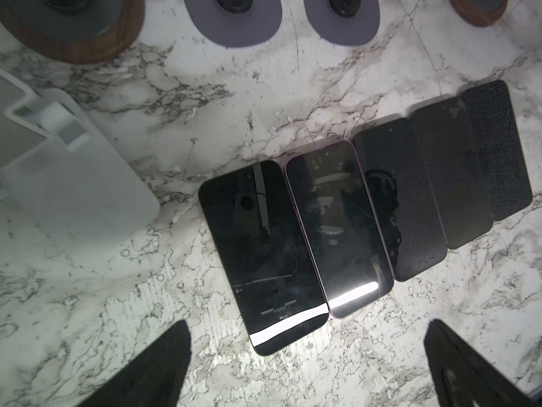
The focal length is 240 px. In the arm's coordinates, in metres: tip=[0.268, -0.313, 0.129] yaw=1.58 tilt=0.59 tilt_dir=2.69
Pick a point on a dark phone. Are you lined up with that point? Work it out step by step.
Dark phone: at (386, 145)
Where the gripper would land: (265, 269)
Gap right in the picture: about 0.118 m
Gap up in the picture: about 0.105 m
Picture right, in the arm's axes = (cos(yaw), sin(yaw)) = (cos(1.58), sin(1.58)) = (-0.009, 1.000)
Picture up, in the arm's axes = (-sin(yaw), cos(yaw)) = (-1.000, -0.009)
Move = gap right * picture right + gap up * picture up = 0.118 * (-0.009, 1.000) + 0.105 * (-1.000, -0.009) = (-0.106, 0.117) m
Target = tip + move = (0.268, -0.313) + (-0.106, 0.117) = (0.162, -0.196) m
Distance to move = sqrt((-0.106)^2 + 0.117^2) = 0.158 m
Lined up (within 0.02 m)? 0.158 >= 0.02, so no
